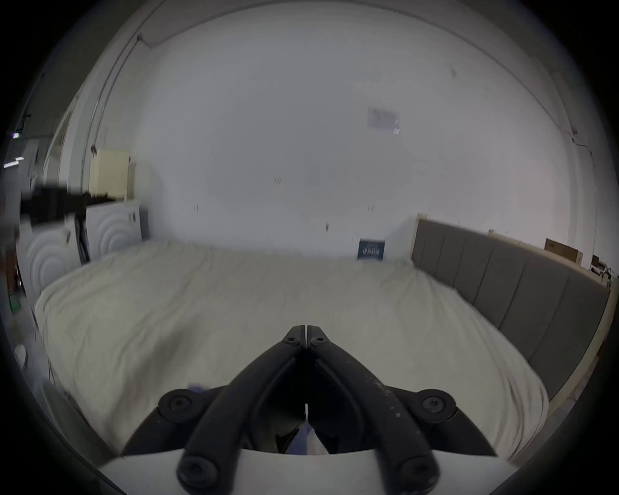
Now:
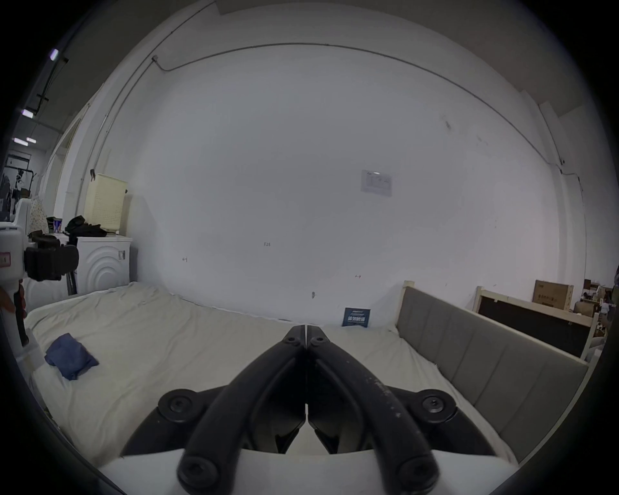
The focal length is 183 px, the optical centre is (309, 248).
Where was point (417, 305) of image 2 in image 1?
[432, 235]
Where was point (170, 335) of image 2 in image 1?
[185, 275]
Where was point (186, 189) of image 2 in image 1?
[190, 141]
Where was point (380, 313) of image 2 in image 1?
[395, 245]
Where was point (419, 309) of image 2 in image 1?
[434, 238]
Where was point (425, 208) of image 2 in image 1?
[434, 144]
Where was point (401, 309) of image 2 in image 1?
[415, 242]
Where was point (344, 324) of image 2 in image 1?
[359, 257]
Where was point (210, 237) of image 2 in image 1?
[219, 182]
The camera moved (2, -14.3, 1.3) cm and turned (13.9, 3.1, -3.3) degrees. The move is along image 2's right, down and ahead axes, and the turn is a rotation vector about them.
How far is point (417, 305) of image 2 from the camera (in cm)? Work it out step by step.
In image 1: (432, 235)
Lens distortion: too large to triangulate
Depth by eye ≈ 86.5 cm
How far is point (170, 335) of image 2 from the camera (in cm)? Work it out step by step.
In image 1: (185, 275)
Lens distortion: too large to triangulate
Depth by eye ≈ 59.4 cm
